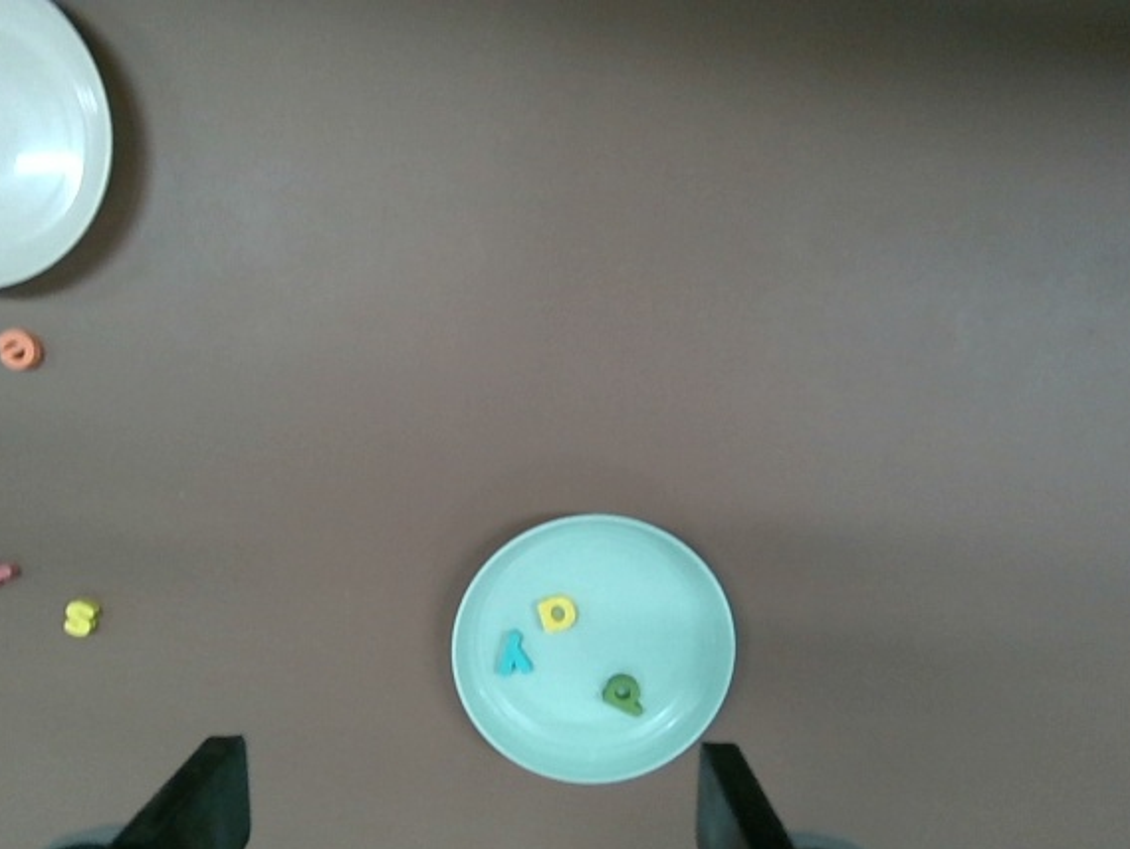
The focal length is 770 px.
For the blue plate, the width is 19.8 centimeters.
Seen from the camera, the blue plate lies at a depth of 56.7 centimeters.
